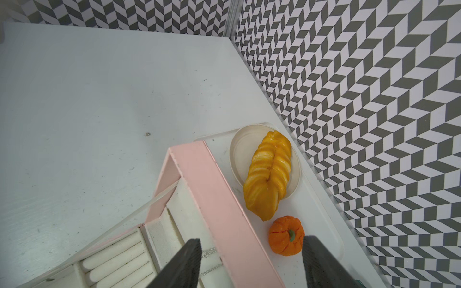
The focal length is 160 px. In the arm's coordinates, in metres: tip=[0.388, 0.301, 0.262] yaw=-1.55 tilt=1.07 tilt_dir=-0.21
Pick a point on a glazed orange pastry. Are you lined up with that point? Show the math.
Glazed orange pastry: pixel (264, 187)
Spot straight below the gripper: (236, 245)
Error right in the picture ≈ 0.122 m
Error up in the picture ≈ 0.108 m
Picture right, in the arm's axes = (cos(yaw), sin(yaw)) = (cos(-1.55), sin(-1.55)) = (0.021, -1.000)
Picture up, in the arm's axes = (-sin(yaw), cos(yaw)) = (1.000, 0.021)
Move = error right × picture right + error up × picture up = 0.122 × (0.021, -1.000) + 0.108 × (1.000, 0.021) = (0.111, -0.120) m
Target = tip + move = (0.388, 0.301) + (0.111, -0.120) = (0.499, 0.181) m
Length of the move = √(0.111² + (-0.120)²) = 0.163 m
Lined up (within 0.02 m)? 0.163 ≥ 0.02, so no
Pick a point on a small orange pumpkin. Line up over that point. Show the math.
Small orange pumpkin: pixel (285, 231)
Spot straight below the gripper: (236, 245)
Error right in the picture ≈ 0.177 m
Error up in the picture ≈ 0.037 m
Picture right, in the arm's axes = (cos(yaw), sin(yaw)) = (cos(-1.55), sin(-1.55)) = (0.021, -1.000)
Picture up, in the arm's axes = (-sin(yaw), cos(yaw)) = (1.000, 0.021)
Move = error right × picture right + error up × picture up = 0.177 × (0.021, -1.000) + 0.037 × (1.000, 0.021) = (0.041, -0.176) m
Target = tip + move = (0.388, 0.301) + (0.041, -0.176) = (0.429, 0.125) m
Length of the move = √(0.041² + (-0.176)²) = 0.181 m
Lined up before moving (within 0.02 m)? 0.181 ≥ 0.02, so no
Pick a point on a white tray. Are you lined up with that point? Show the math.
White tray: pixel (303, 206)
Spot straight below the gripper: (236, 245)
Error right in the picture ≈ 0.266 m
Error up in the picture ≈ 0.101 m
Picture right, in the arm's axes = (cos(yaw), sin(yaw)) = (cos(-1.55), sin(-1.55)) = (0.021, -1.000)
Picture up, in the arm's axes = (-sin(yaw), cos(yaw)) = (1.000, 0.021)
Move = error right × picture right + error up × picture up = 0.266 × (0.021, -1.000) + 0.101 × (1.000, 0.021) = (0.107, -0.264) m
Target = tip + move = (0.388, 0.301) + (0.107, -0.264) = (0.495, 0.037) m
Length of the move = √(0.107² + (-0.264)²) = 0.285 m
Lined up (within 0.02 m)? 0.285 ≥ 0.02, so no
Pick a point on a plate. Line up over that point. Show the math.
Plate: pixel (247, 139)
Spot straight below the gripper: (236, 245)
Error right in the picture ≈ 0.108 m
Error up in the picture ≈ 0.251 m
Picture right, in the arm's axes = (cos(yaw), sin(yaw)) = (cos(-1.55), sin(-1.55)) = (0.021, -1.000)
Picture up, in the arm's axes = (-sin(yaw), cos(yaw)) = (1.000, 0.021)
Move = error right × picture right + error up × picture up = 0.108 × (0.021, -1.000) + 0.251 × (1.000, 0.021) = (0.253, -0.103) m
Target = tip + move = (0.388, 0.301) + (0.253, -0.103) = (0.641, 0.198) m
Length of the move = √(0.253² + (-0.103)²) = 0.273 m
Lined up before moving (within 0.02 m)? 0.273 ≥ 0.02, so no
